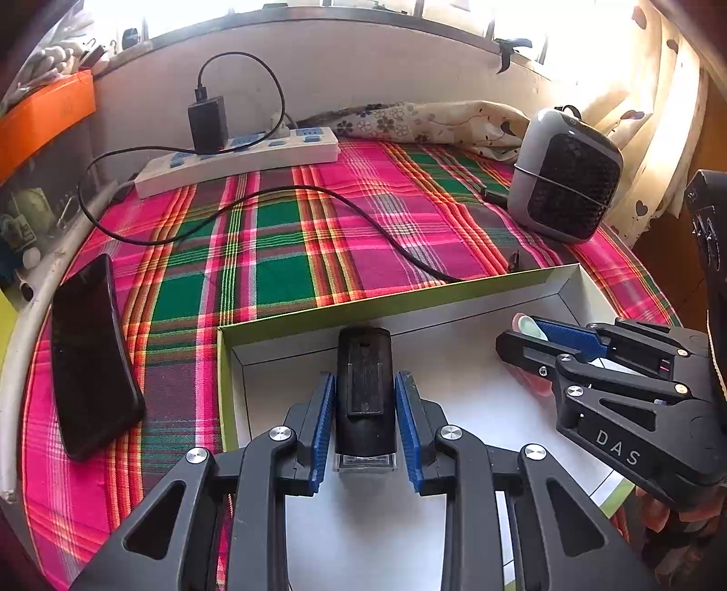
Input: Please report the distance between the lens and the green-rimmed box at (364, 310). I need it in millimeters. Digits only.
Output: 132
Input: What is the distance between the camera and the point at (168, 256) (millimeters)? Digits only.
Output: 183
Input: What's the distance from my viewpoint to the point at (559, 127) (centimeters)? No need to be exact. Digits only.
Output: 16
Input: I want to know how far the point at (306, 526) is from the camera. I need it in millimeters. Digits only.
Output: 91
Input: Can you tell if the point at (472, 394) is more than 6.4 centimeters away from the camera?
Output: Yes.
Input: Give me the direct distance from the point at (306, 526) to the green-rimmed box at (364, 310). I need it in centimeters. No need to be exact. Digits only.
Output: 10
